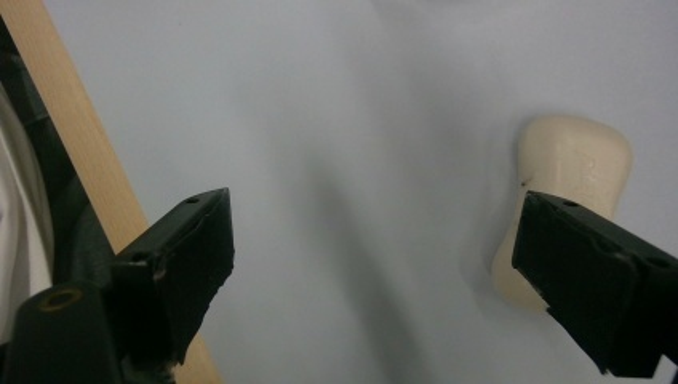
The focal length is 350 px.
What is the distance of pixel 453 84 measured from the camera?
0.184 m

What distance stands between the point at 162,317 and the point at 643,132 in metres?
0.238

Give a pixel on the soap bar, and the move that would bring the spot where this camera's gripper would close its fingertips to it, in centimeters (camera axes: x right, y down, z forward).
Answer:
(573, 172), offset (9.4, -1.5, 3.9)

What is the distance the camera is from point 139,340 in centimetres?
6.4

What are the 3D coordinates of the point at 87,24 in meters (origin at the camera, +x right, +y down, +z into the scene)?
(-0.132, -0.087, 0.181)

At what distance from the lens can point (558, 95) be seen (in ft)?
0.608

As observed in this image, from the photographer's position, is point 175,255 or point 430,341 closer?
point 175,255

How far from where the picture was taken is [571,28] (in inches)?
7.35

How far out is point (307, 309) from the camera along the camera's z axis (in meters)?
0.178

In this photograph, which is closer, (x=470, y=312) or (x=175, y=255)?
(x=175, y=255)

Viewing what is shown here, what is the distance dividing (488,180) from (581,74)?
0.253 feet

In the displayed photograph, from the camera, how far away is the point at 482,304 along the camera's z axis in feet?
0.593

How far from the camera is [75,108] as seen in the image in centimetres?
18.0

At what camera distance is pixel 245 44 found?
18.2 cm

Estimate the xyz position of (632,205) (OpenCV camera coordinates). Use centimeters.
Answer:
(15.7, 0.7, 18.4)

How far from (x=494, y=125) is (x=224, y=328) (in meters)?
0.176

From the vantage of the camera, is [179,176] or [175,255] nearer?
[175,255]

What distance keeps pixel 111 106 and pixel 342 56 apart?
12.4 cm
